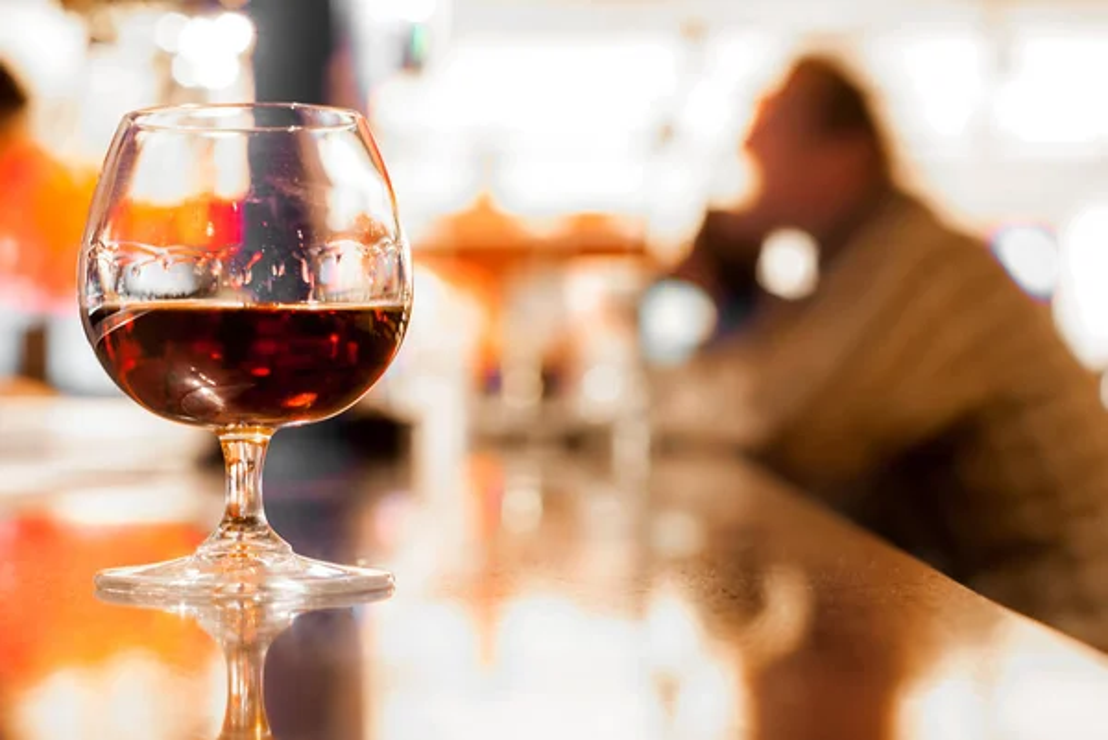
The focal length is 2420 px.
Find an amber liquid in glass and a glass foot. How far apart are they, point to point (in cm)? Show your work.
Amber liquid in glass: at (248, 357), depth ≈ 61.6 cm
Glass foot: at (244, 578), depth ≈ 60.4 cm
Gap in the image plane ≈ 5.5 cm
Depth gap = 61.6 − 60.4 = 1.2 cm
Total distance = √(gap in the image plane² + depth gap²) = √(5.5² + 1.2²) = 5.6 cm
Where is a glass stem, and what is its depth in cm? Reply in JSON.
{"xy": [244, 497], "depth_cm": 63.0}
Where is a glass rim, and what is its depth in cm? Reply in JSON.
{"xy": [229, 124], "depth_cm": 62.5}
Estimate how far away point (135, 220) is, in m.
0.63
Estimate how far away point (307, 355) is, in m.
0.62
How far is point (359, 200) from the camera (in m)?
0.63
